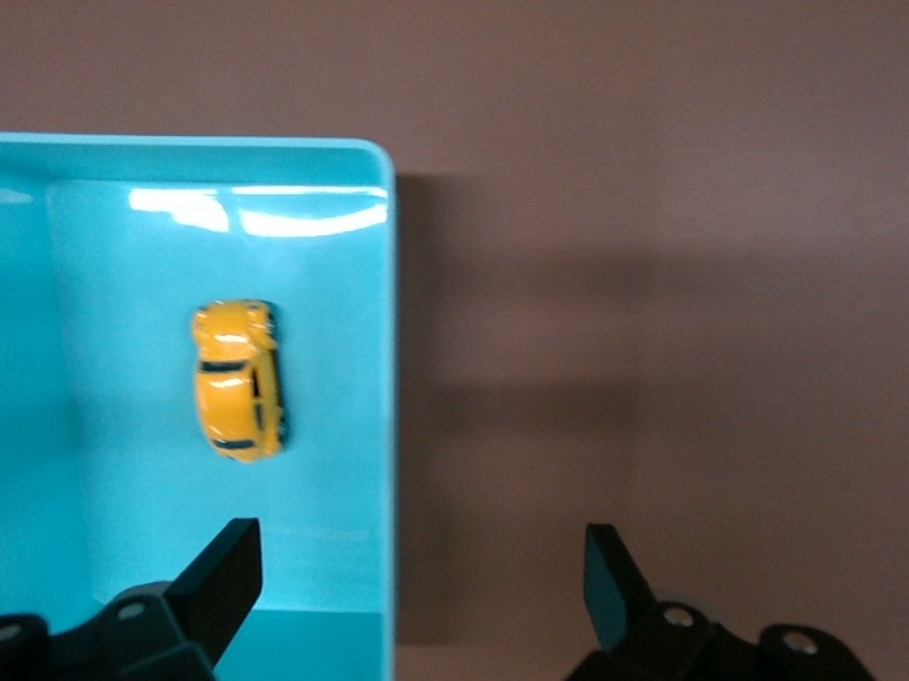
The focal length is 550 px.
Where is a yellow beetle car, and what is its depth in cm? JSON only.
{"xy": [237, 397], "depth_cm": 31.7}
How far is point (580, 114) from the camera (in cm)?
33.4
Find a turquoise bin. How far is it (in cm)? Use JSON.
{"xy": [128, 233], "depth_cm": 34.5}
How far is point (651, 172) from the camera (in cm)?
34.0
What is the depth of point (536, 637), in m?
0.398
